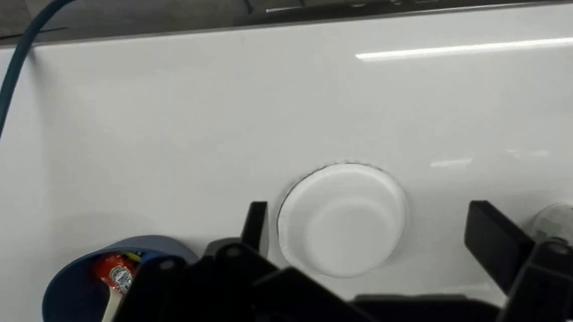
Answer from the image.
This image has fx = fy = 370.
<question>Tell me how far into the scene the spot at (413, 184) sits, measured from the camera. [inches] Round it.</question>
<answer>16</answer>
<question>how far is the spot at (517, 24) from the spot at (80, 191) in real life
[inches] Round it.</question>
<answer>18</answer>
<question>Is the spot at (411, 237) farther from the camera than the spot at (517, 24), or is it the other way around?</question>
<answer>spot at (411, 237)</answer>
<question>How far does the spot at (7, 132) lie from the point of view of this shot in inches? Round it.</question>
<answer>14</answer>
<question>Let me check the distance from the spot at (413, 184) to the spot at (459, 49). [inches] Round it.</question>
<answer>6</answer>
